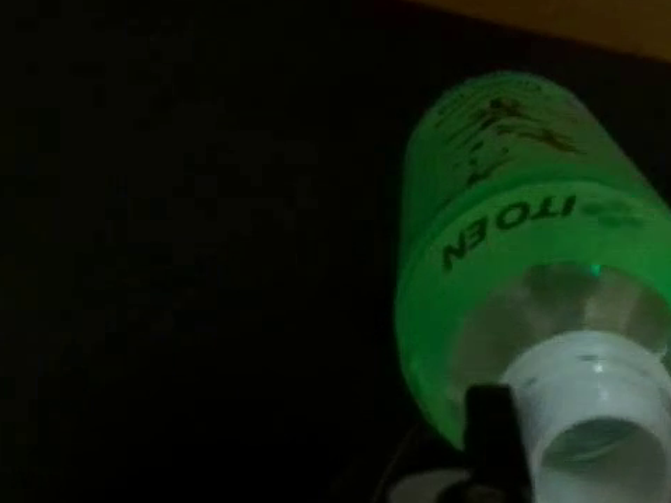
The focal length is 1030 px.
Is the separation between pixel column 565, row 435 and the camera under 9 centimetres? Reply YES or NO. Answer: NO
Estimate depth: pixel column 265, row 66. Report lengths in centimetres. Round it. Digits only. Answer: 47
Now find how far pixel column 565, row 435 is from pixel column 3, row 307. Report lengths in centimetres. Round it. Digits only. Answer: 39
